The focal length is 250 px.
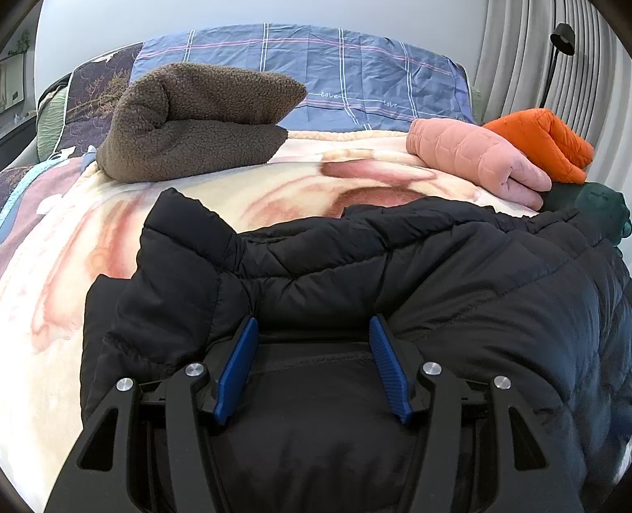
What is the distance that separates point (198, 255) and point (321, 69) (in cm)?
97.6

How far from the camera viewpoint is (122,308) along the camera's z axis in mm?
82

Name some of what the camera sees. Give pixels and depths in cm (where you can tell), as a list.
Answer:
- folded pink quilted garment (477,159): 32.2 cm
- black puffer jacket (440,286): 10.8 cm
- folded brown fleece (195,119): 24.3 cm
- blue plaid pillow (338,82): 79.3 cm
- black lamp (563,33)

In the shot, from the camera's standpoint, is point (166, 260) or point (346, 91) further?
point (346, 91)

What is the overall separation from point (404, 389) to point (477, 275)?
6.8cm

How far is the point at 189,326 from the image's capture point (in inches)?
3.70

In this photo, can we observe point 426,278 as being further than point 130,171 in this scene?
No

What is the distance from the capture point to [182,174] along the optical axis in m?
0.257

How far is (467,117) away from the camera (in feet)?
2.979

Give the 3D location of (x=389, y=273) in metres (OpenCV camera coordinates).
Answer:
(0.034, 0.008, 0.114)

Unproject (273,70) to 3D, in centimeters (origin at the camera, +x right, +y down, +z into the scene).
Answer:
(-15.6, -68.5, 73.7)

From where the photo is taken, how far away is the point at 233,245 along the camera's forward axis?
0.119m

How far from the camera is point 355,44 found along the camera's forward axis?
2.530 feet

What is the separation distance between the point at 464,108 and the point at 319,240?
1.268 meters

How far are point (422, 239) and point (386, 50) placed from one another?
45.22 inches

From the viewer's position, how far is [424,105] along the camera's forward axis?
0.870 m

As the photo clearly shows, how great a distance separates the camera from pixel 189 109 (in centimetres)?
22.6

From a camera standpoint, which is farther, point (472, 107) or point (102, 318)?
point (472, 107)
